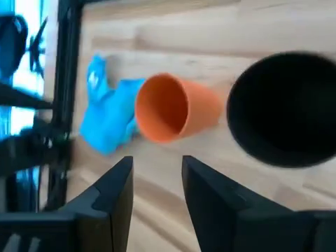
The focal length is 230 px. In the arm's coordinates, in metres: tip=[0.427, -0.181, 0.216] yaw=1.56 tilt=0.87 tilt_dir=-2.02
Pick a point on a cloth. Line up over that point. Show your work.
Cloth: pixel (110, 115)
Spot straight below the gripper: (244, 148)
Gap right in the image: about -0.255 m
Gap up in the image: about 0.030 m
Image right, in the arm's axes = (cos(yaw), sin(yaw)) = (cos(1.56), sin(1.56)) = (0.011, 1.000)
Image up, in the arm's axes = (-sin(yaw), cos(yaw)) = (-1.000, 0.011)
Move = gap right * image right + gap up * image up = -0.255 * (0.011, 1.000) + 0.030 * (-1.000, 0.011) = (-0.033, -0.255) m
Target = tip + move = (0.427, -0.181) + (-0.033, -0.255) = (0.394, -0.436) m
Distance to move = sqrt((-0.033)^2 + (-0.255)^2) = 0.257 m
Lined up to begin with (within 0.02 m)? 0.257 >= 0.02, so no
